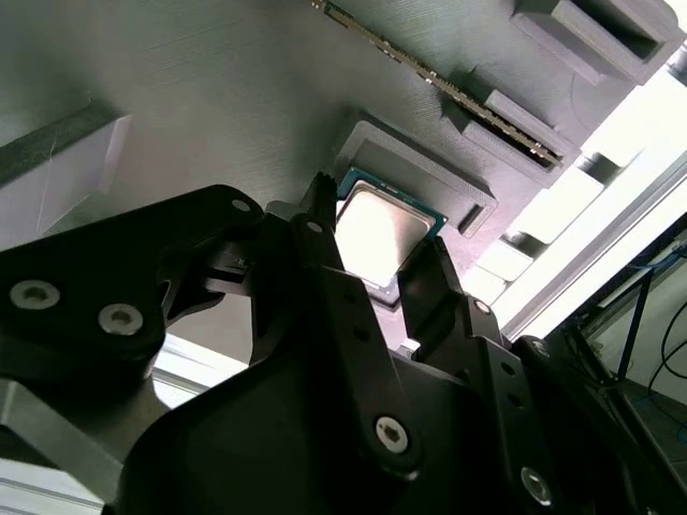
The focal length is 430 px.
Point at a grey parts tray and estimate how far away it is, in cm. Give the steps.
Pixel: (370, 145)
Edge pixels: (339, 140), (488, 218)
Span in the image = √((488 − 339)² + (218 − 140)²) = 168 px
Real span ≈ 6.0 cm
Depth = focal length × real span / span in the image = 430 × 6.0 / 168 = 15.4 cm
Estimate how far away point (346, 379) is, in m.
0.070
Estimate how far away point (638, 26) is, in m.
0.110
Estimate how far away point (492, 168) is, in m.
0.154
